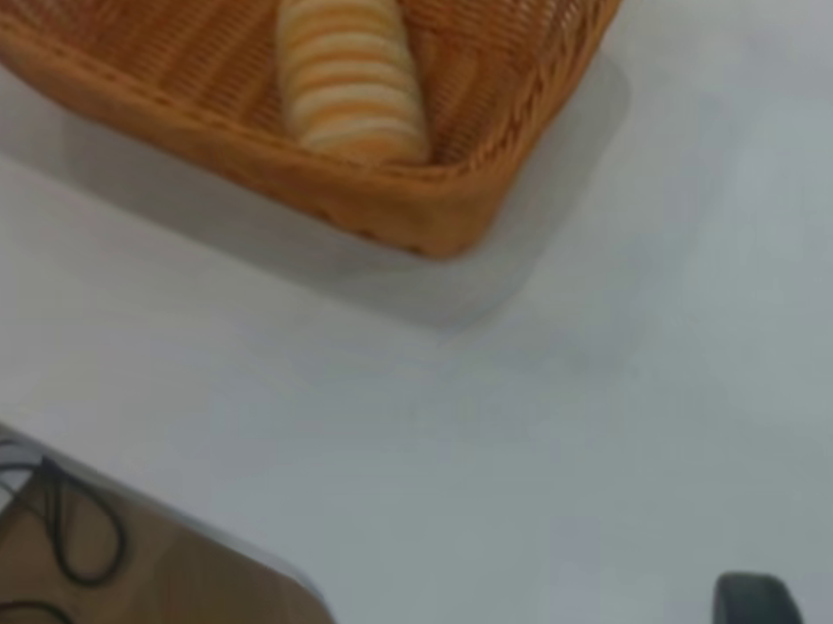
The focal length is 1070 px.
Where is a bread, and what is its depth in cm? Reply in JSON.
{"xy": [349, 66], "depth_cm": 50.1}
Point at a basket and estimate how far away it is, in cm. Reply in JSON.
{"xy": [411, 209], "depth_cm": 43.8}
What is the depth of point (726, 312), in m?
0.507
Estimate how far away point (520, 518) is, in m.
0.449
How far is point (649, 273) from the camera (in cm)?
51.6
